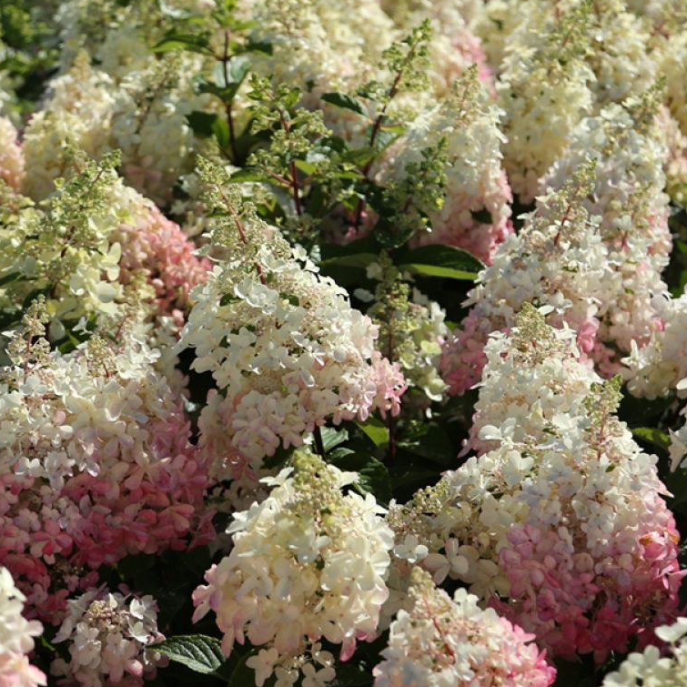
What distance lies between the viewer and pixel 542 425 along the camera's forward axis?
2132mm

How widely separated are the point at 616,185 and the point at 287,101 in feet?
2.38

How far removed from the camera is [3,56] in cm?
432

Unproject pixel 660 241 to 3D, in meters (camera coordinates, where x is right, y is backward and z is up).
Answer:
(0.68, -2.78, 0.22)

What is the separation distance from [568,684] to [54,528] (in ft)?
2.88

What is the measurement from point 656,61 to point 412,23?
0.86 metres

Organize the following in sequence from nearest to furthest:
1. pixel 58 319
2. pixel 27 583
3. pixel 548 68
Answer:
pixel 27 583, pixel 58 319, pixel 548 68

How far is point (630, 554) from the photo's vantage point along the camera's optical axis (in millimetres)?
1960

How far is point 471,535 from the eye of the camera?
2.09m

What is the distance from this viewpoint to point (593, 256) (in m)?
2.49

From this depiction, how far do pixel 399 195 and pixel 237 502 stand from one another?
0.75 meters

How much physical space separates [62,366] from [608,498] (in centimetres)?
97

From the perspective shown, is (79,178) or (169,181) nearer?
(79,178)

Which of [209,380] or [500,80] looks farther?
[500,80]

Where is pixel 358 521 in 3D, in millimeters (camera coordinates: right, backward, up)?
(22, -1843, -256)

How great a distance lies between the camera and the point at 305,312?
2141 mm

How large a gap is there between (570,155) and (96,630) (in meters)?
1.47

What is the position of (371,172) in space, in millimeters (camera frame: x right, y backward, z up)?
(67, -3031, 405)

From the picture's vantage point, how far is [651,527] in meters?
1.98

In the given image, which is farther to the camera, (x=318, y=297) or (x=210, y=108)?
(x=210, y=108)

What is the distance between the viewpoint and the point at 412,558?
199 centimetres

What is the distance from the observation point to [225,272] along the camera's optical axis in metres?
2.17

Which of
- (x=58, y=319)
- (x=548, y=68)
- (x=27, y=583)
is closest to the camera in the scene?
(x=27, y=583)
